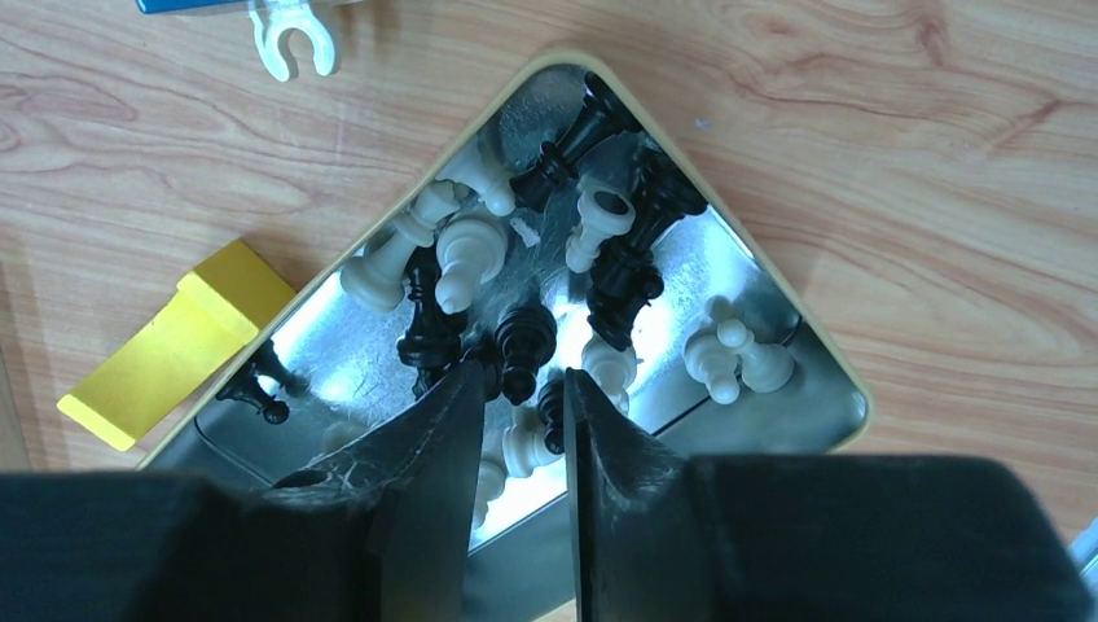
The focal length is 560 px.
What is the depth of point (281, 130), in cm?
15.4
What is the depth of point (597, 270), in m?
0.157
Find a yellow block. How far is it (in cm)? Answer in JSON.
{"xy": [235, 294], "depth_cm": 15.5}
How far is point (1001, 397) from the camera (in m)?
0.183
